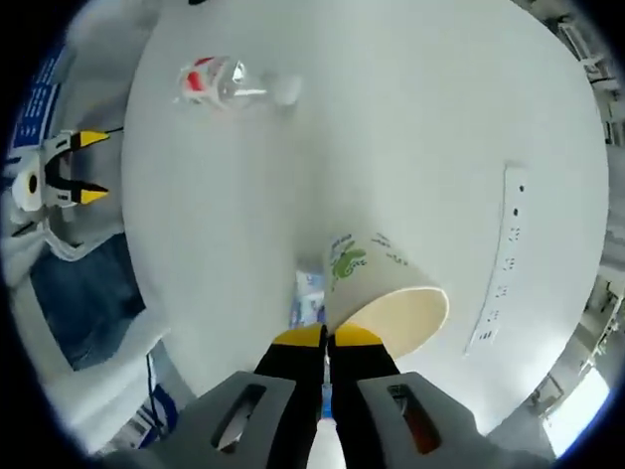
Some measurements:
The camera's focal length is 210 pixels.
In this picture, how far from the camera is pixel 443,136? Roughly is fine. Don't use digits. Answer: Seventeen centimetres
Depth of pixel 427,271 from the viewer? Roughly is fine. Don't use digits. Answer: Twenty-one centimetres
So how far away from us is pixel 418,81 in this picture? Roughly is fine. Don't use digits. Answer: Sixteen centimetres
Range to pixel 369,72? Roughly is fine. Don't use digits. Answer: Seventeen centimetres
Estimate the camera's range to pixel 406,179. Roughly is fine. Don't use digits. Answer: Nineteen centimetres
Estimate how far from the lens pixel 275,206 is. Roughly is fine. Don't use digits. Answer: Twenty-one centimetres
